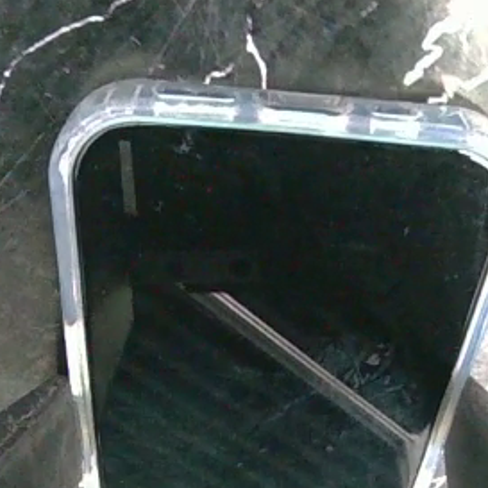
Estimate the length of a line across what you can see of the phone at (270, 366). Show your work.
Real size ≈ 7.4 cm
Opposite edges: (67, 349), (461, 382)
Apparent size = √((461 − 67)² + (382 − 349)²) = 395 px
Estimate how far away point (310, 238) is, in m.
0.115
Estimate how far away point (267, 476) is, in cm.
15.0
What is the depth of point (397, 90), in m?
0.111
